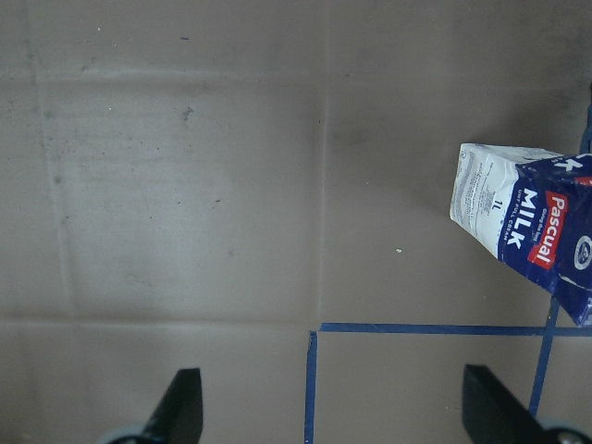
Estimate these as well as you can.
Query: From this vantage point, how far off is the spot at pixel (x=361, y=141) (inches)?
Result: The distance between the lens and the spot at pixel (x=361, y=141) is 15 in.
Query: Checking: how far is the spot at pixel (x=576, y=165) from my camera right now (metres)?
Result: The camera is separated from the spot at pixel (x=576, y=165) by 0.25 m.
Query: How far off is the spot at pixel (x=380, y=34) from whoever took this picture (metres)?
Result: Along the camera's viewing axis, the spot at pixel (x=380, y=34) is 0.36 m out.
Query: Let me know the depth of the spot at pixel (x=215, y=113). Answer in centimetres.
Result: The spot at pixel (x=215, y=113) sits 38 cm from the camera.
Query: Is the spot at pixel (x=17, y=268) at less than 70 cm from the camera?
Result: yep
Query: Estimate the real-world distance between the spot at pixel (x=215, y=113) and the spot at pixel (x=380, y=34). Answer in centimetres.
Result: Measured point to point, the spot at pixel (x=215, y=113) and the spot at pixel (x=380, y=34) are 16 cm apart.
